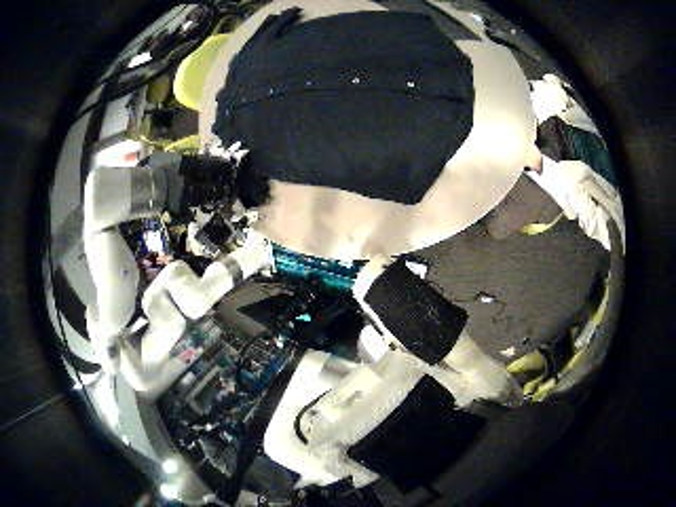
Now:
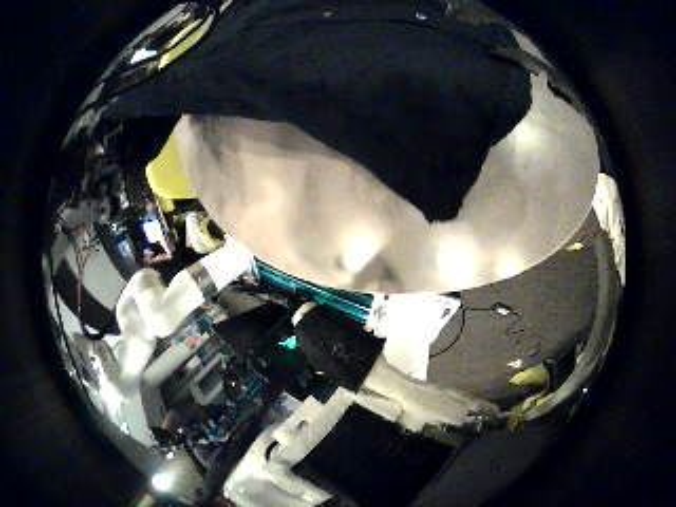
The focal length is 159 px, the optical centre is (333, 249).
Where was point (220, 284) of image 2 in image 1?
[246, 274]
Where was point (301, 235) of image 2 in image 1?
[323, 226]
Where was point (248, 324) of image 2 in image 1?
[268, 307]
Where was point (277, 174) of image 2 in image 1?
[309, 188]
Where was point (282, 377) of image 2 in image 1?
[305, 337]
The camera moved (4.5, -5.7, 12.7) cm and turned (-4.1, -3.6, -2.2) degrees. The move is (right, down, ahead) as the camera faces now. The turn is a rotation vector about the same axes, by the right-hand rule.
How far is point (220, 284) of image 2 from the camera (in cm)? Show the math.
Match in image 1: (246, 274)
Lens distortion: too large to triangulate
Estimated depth ≈ 34.6 cm
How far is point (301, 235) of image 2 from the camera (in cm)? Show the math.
Match in image 1: (323, 226)
Lens distortion: small
With the camera's turn undone = (323, 226) rotated by (4.1, 3.6, 2.2) degrees = (334, 214)
Parallax in x = 334 - 301 = 33 px
Pixels from centre = 334 - 333 = 1 px
Depth = (focal length * move right - pixels from centre * move ahead) / parallax = (159 * 4.5 - 1 * 12.7) / 33 = (715.5 - 12.7) / 33 = 702.8 / 33 = 21.3 cm
